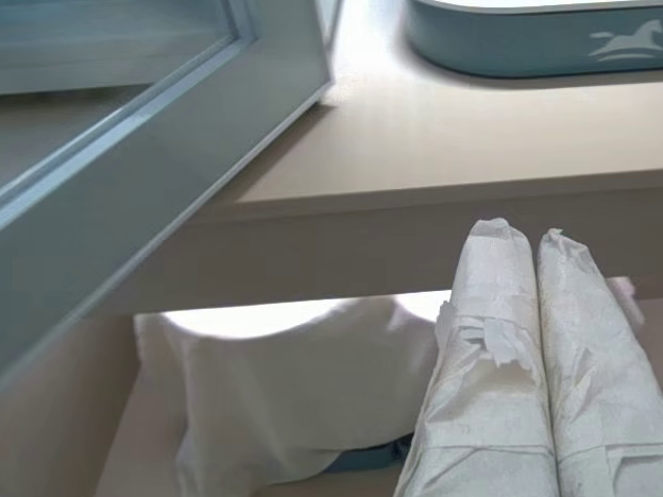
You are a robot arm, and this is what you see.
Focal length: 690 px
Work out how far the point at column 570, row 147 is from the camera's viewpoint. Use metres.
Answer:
Roughly 0.449 metres from the viewpoint.
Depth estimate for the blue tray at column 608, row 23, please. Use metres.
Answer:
Roughly 0.489 metres from the viewpoint.
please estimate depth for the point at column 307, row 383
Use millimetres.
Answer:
Estimated at 749 millimetres.
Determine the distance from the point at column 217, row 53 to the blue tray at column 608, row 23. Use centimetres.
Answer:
Best guess: 27.3 centimetres.
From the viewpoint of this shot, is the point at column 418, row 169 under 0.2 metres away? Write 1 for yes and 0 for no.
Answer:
0
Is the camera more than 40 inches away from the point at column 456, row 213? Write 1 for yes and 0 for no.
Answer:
0
